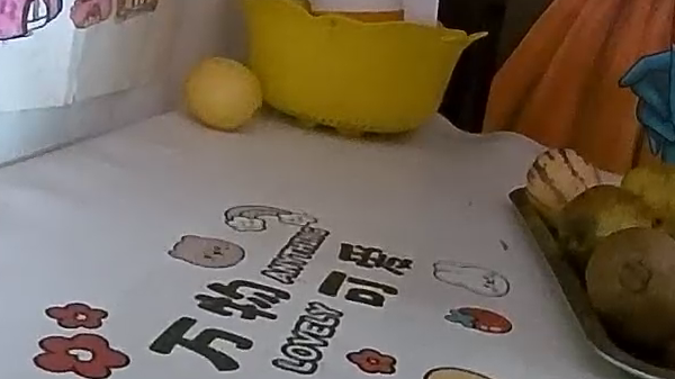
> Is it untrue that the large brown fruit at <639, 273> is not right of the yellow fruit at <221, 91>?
yes
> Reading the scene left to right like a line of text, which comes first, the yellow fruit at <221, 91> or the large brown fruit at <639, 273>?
the yellow fruit
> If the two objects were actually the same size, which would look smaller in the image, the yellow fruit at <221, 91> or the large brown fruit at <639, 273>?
the yellow fruit
